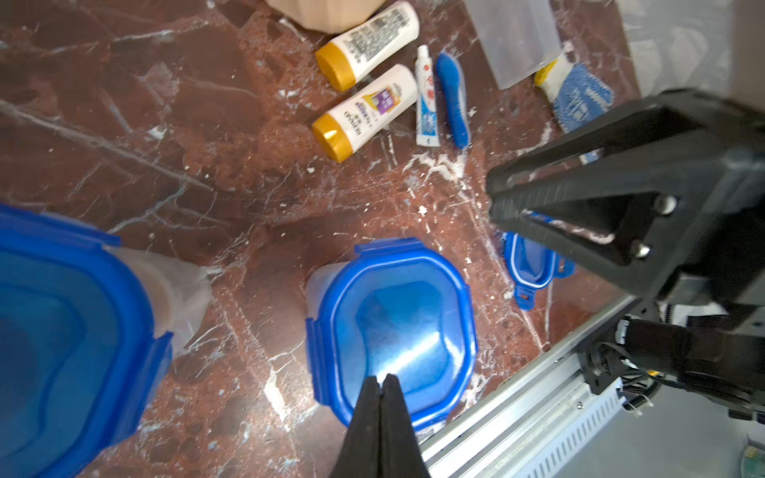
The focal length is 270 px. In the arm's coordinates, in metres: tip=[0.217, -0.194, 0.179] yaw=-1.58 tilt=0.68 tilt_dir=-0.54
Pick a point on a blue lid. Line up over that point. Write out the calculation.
Blue lid: at (394, 322)
Spot straight below the gripper: (358, 366)
Gap right in the picture ≈ 0.017 m
Gap up in the picture ≈ 0.017 m
Picture right, in the arm's axes = (cos(yaw), sin(yaw)) = (cos(-1.58), sin(-1.58)) = (-0.009, -1.000)
Picture up, in the arm's axes = (-sin(yaw), cos(yaw)) = (1.000, -0.009)
Move = gap right × picture right + gap up × picture up = 0.017 × (-0.009, -1.000) + 0.017 × (1.000, -0.009) = (0.017, -0.017) m
Target = tip + move = (0.217, -0.194) + (0.017, -0.017) = (0.234, -0.211) m
Distance to move = √(0.017² + (-0.017)²) = 0.024 m
Already lined up (within 0.02 m)? 0.024 ≥ 0.02, so no
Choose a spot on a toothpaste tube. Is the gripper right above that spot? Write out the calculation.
Toothpaste tube: at (423, 65)
Spot straight below the gripper: (358, 366)
Gap right in the picture ≈ 0.116 m
Gap up in the picture ≈ 0.254 m
Picture right, in the arm's axes = (cos(yaw), sin(yaw)) = (cos(-1.58), sin(-1.58)) = (-0.009, -1.000)
Picture up, in the arm's axes = (-sin(yaw), cos(yaw)) = (1.000, -0.009)
Move = gap right × picture right + gap up × picture up = 0.116 × (-0.009, -1.000) + 0.254 × (1.000, -0.009) = (0.253, -0.118) m
Target = tip + move = (0.217, -0.194) + (0.253, -0.118) = (0.470, -0.312) m
Distance to move = √(0.253² + (-0.118)²) = 0.279 m
Lined up (within 0.02 m)? 0.279 ≥ 0.02, so no
